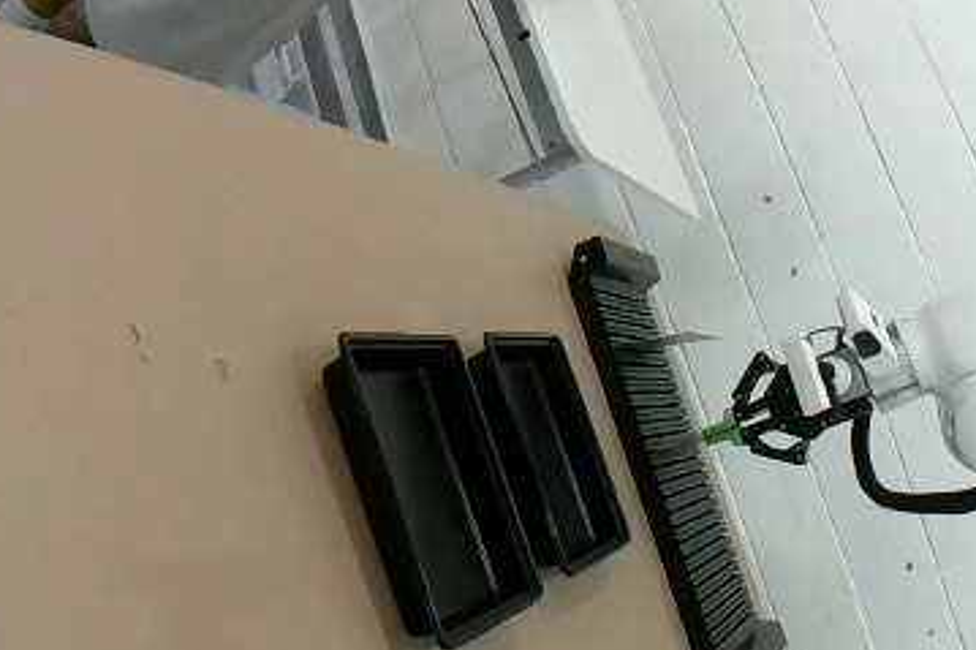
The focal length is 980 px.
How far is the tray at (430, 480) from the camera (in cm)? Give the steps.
Real size ≈ 18.9 cm
Edges: (383, 336), (482, 633)
Size in the image = sqrt((482 - 383)^2 + (633 - 336)^2) = 313 px
Distance from the camera = focal length * real size / size in the image = 980 * 18.9 / 313 = 59.2 cm
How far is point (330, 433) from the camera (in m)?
0.550
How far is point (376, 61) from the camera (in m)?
2.544
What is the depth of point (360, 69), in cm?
252.5
